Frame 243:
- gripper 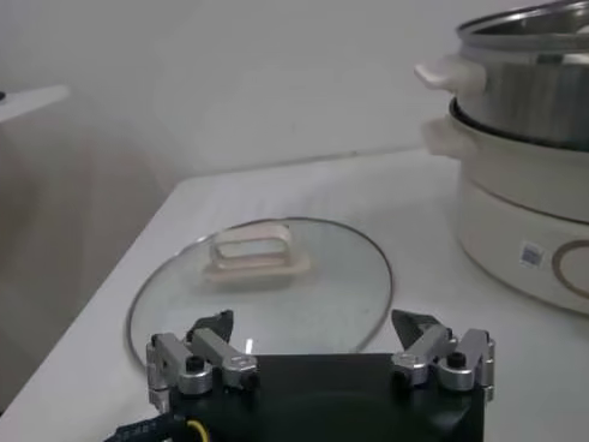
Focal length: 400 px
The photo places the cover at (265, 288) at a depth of 42.8 cm.
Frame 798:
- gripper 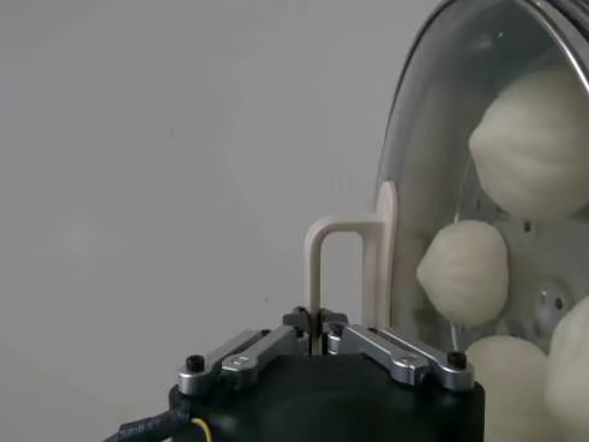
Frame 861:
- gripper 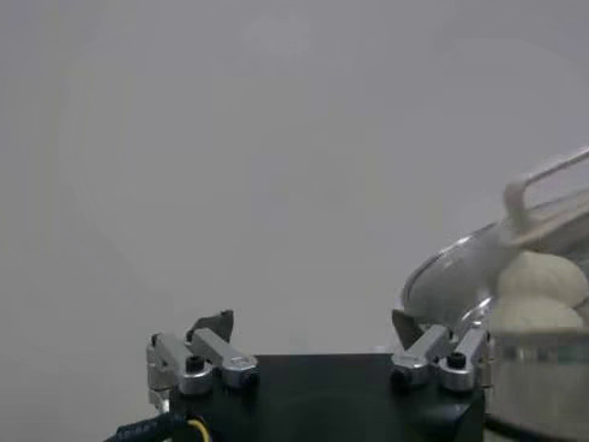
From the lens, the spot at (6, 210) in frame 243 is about 83.4 cm away.
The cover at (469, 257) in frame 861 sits 40.5 cm from the camera.
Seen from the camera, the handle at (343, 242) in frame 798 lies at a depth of 54.8 cm.
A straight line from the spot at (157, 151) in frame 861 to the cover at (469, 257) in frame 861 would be 45.4 cm long.
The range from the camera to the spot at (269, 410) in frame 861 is 13.8 cm.
